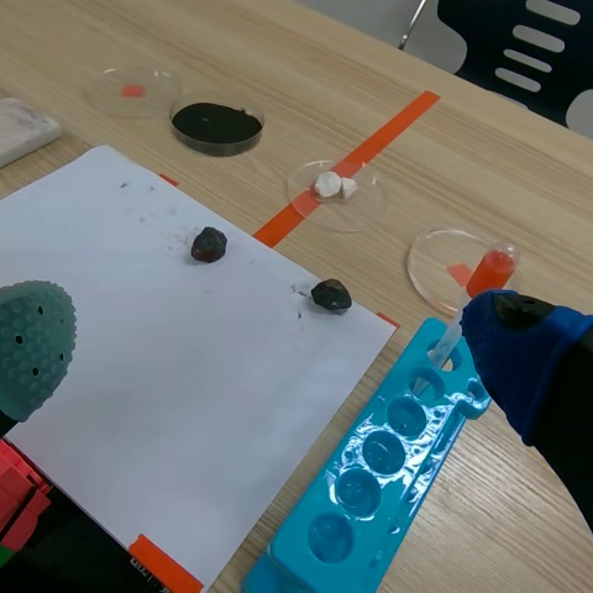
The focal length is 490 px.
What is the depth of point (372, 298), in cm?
36.0
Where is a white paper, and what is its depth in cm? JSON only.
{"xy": [210, 373], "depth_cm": 30.4}
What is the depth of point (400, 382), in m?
0.285
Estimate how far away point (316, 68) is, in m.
0.547
